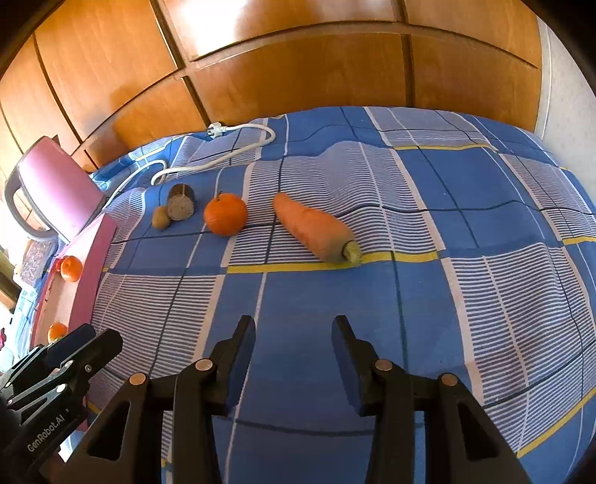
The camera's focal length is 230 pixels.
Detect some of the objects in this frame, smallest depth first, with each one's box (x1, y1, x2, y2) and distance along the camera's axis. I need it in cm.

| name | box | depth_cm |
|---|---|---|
| orange carrot | [273, 192, 361, 265] | 14.3 |
| white power cord | [151, 122, 276, 185] | 36.3 |

